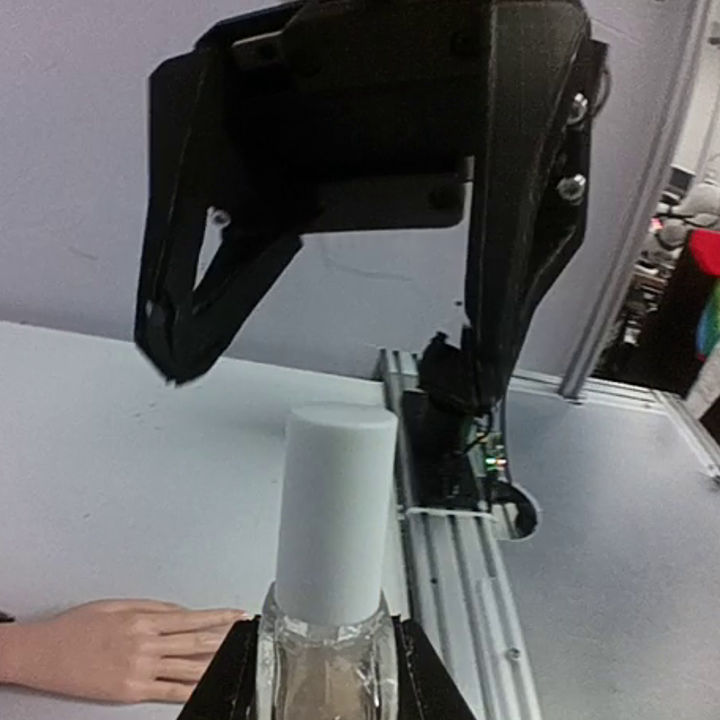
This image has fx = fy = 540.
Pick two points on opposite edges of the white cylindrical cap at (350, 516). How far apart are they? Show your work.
Real size ≈ 1.5 cm
Opposite edges: (281, 511), (388, 519)
Size in the image = sqrt((388 - 281)^2 + (519 - 511)^2) = 107 px
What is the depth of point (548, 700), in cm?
35.6
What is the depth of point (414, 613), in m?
0.43
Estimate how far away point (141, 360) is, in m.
0.69
